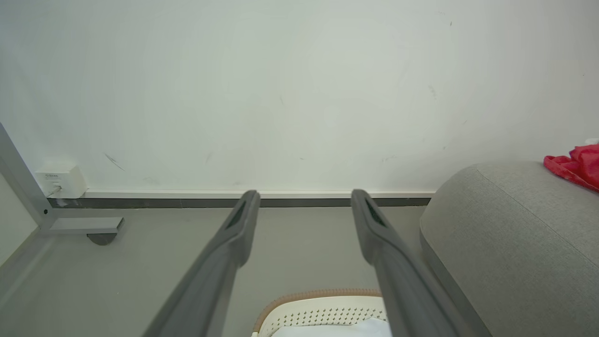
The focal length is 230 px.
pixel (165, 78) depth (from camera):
55 centimeters
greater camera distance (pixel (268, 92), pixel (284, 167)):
pixel (284, 167)
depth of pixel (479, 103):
69 centimeters
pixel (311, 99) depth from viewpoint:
62 centimeters
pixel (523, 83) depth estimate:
67 centimeters
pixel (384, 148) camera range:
74 centimeters
